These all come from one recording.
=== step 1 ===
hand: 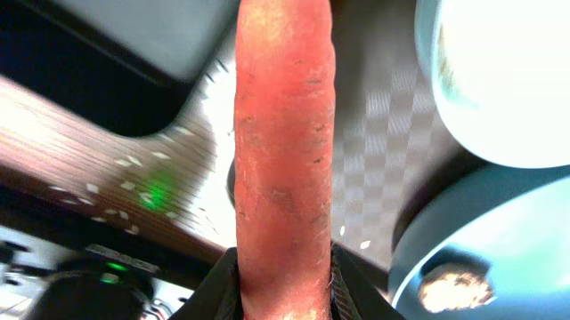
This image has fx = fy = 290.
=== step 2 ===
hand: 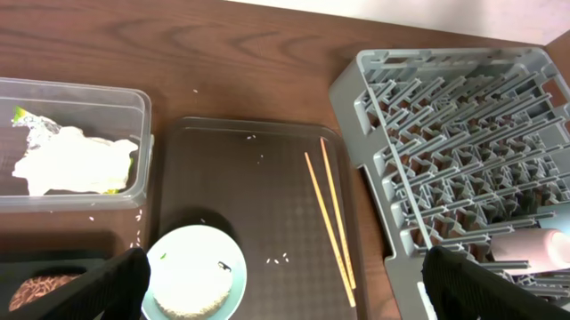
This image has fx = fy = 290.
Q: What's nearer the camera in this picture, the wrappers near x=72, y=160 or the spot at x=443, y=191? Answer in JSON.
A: {"estimate": "wrappers near x=72, y=160"}
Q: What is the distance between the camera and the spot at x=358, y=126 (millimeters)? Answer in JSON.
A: {"estimate_mm": 466}
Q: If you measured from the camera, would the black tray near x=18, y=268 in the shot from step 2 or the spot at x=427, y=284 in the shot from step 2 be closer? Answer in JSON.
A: {"estimate": "spot at x=427, y=284 in the shot from step 2"}
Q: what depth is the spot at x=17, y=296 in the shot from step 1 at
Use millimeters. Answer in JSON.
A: {"estimate_mm": 174}
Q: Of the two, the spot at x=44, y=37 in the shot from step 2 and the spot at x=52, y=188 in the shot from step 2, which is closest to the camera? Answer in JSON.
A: {"estimate": "spot at x=52, y=188 in the shot from step 2"}
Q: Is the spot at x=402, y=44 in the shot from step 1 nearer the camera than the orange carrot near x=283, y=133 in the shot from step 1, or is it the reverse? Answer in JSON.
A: {"estimate": "orange carrot near x=283, y=133 in the shot from step 1"}
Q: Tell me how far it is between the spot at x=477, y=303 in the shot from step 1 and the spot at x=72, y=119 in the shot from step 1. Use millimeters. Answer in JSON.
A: {"estimate_mm": 311}
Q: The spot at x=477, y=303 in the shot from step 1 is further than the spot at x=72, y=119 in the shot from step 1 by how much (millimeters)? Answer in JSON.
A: {"estimate_mm": 74}
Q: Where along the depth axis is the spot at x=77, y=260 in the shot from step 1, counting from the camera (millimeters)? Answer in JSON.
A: {"estimate_mm": 178}
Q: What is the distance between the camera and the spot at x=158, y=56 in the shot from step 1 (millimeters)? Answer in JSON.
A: {"estimate_mm": 138}
